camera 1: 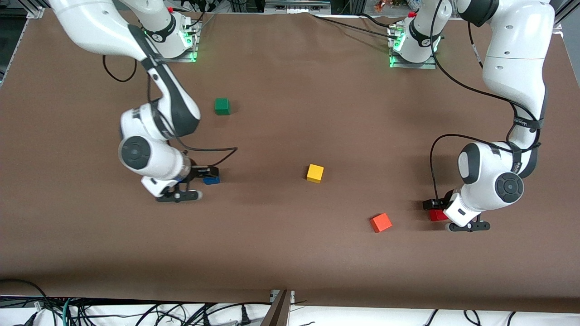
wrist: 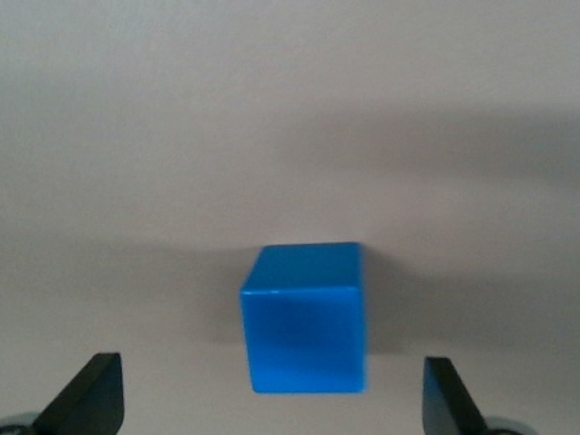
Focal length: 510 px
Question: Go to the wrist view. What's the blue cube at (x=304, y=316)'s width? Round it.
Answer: 2 inches.

